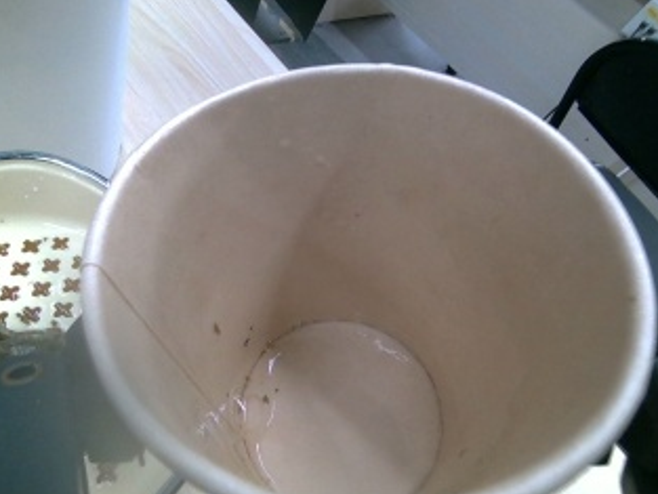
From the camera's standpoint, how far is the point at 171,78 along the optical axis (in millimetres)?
416

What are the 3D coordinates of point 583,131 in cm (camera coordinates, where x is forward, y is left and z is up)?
(130.5, -68.7, 31.5)

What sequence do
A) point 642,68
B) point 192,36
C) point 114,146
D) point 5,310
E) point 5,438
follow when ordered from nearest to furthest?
point 5,438, point 5,310, point 114,146, point 192,36, point 642,68

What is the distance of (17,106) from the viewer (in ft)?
0.711

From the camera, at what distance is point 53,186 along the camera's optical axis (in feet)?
0.583

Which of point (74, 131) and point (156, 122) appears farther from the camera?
point (156, 122)

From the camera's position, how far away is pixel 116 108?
0.275m

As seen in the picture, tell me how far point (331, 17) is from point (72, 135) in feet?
6.127

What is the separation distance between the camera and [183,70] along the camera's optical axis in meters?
0.430

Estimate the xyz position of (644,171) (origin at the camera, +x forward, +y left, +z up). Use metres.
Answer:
(0.758, -0.490, 0.119)

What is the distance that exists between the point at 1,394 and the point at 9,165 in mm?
149

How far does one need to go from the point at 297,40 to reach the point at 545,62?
0.836 meters

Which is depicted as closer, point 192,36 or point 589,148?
point 192,36

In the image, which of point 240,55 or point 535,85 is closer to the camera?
point 240,55

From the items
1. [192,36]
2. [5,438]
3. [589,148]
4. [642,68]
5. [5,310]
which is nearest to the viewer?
[5,438]

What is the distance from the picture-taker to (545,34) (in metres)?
1.303

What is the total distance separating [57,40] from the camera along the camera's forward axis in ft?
0.671

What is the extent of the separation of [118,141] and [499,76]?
1.383 m

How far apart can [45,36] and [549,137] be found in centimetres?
22.0

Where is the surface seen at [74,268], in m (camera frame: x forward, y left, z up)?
(0.181, 0.106, -0.009)

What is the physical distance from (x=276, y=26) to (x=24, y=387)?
184.5cm

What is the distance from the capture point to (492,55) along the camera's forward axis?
1.427 metres

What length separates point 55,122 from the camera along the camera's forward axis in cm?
23.7
